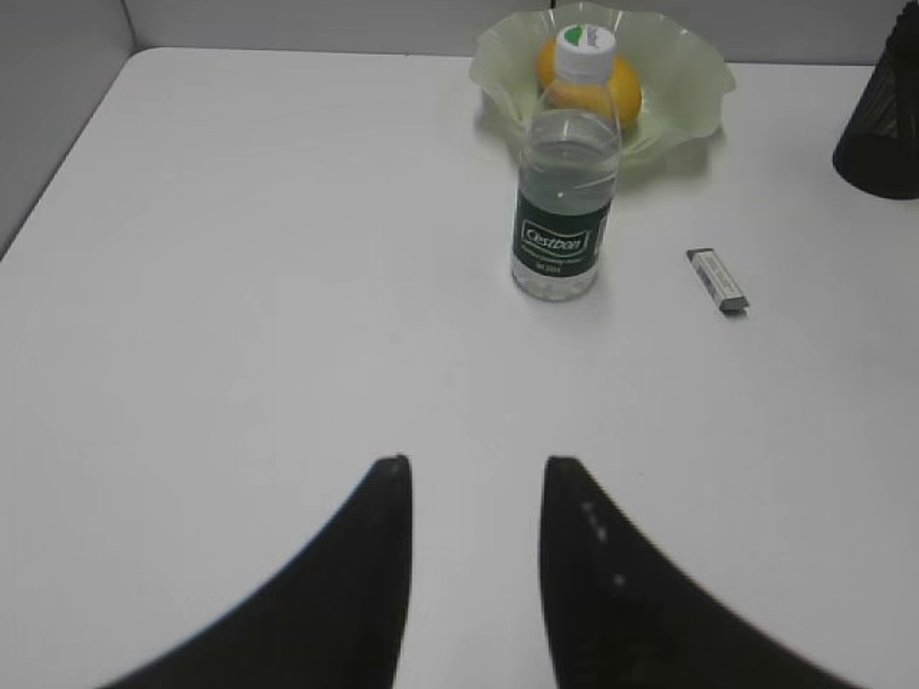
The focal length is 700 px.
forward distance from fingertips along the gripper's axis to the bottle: 0.302 meters
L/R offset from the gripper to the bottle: 0.058 meters right
